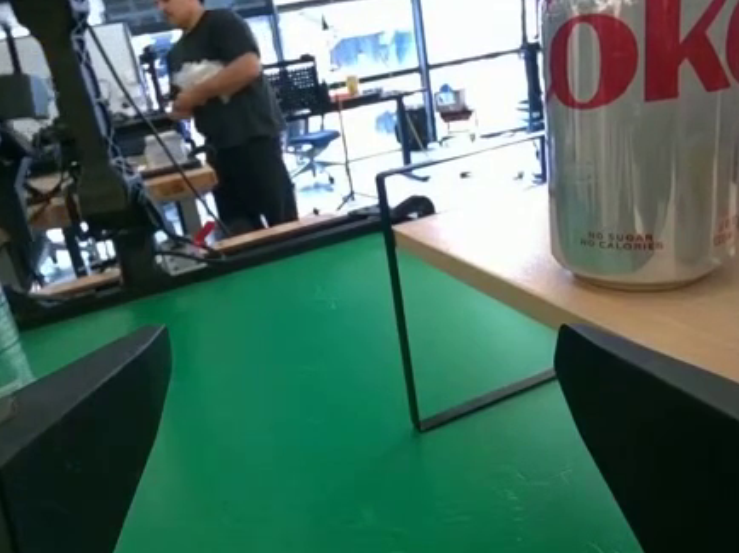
Along the gripper's forward direction, how far do the fingertips have left to the silver cola can at pixel (646, 14), in m? Return JSON.
Answer: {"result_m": 0.086}
sideways and vertical correction to aim the gripper at the silver cola can at pixel (646, 14), in m? Return JSON. Count left and down as positive.
Answer: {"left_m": -0.086, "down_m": -0.067}
